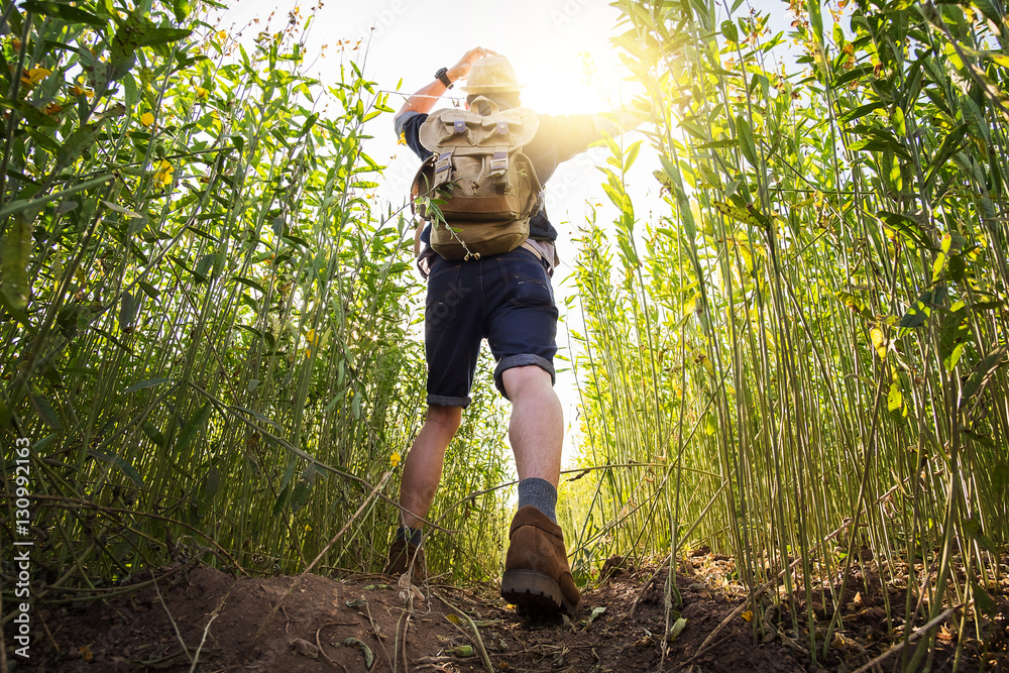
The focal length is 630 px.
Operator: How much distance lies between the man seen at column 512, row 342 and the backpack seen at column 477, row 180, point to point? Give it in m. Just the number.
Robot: 0.445
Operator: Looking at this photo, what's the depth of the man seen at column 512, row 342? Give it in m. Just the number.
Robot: 1.610
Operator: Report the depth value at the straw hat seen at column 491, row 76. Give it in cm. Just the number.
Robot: 202.6
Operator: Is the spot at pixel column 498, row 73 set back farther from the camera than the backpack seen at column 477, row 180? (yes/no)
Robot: Yes
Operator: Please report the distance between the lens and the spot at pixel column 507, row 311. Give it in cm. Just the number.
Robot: 167.2
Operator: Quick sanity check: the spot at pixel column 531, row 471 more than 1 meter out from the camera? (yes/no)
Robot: Yes
